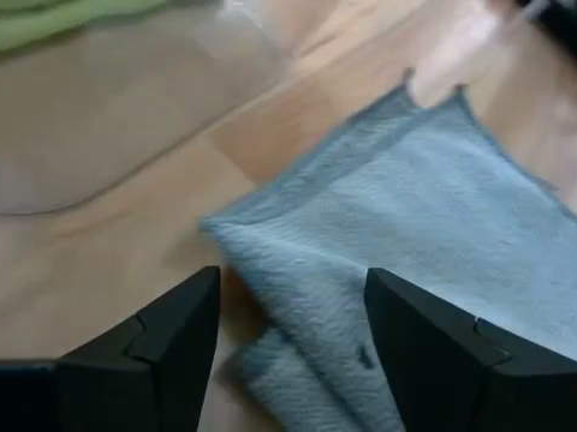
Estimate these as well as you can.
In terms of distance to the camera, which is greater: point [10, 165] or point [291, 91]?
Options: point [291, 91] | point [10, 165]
point [291, 91]
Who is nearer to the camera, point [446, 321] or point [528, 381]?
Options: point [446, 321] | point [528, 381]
point [528, 381]
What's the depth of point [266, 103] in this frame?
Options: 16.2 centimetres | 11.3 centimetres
16.2 centimetres
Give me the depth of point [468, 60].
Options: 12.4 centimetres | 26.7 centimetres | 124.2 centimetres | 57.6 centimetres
26.7 centimetres
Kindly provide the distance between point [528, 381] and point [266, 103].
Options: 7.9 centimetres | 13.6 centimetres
13.6 centimetres
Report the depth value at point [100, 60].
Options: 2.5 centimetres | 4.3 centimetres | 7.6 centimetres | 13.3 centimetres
13.3 centimetres
